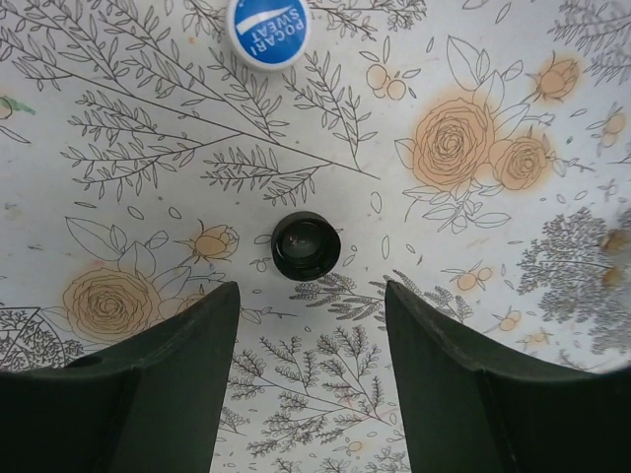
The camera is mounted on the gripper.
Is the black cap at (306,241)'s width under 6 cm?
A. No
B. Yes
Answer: B. Yes
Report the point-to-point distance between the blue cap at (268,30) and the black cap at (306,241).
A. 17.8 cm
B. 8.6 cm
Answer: B. 8.6 cm
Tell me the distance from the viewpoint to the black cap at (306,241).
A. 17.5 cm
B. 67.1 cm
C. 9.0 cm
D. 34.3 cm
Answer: A. 17.5 cm
